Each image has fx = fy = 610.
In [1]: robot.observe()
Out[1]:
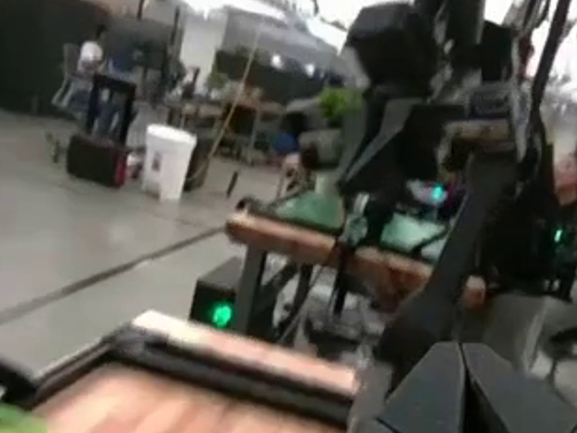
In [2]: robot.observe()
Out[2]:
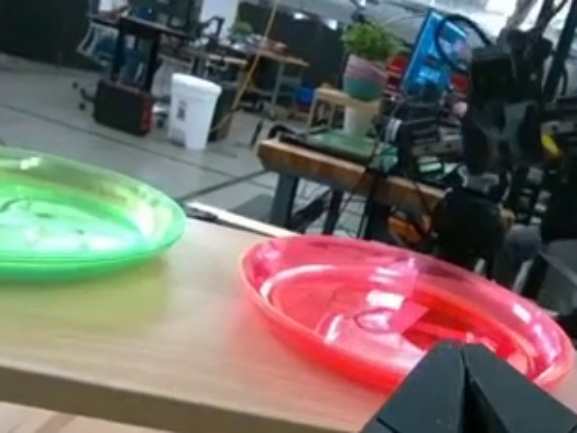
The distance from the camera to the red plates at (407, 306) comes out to 0.32m.
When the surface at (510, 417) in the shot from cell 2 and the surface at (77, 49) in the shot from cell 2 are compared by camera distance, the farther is the surface at (77, 49) in the shot from cell 2.
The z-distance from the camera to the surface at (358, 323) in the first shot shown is 2.91m.
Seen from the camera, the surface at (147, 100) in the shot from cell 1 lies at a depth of 5.60m.
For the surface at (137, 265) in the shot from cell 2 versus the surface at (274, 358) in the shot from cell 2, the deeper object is the surface at (137, 265) in the shot from cell 2.
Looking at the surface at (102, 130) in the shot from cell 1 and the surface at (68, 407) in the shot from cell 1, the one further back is the surface at (102, 130) in the shot from cell 1.
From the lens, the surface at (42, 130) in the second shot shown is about 4.66m away.
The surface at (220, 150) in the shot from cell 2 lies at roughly 5.49m from the camera.
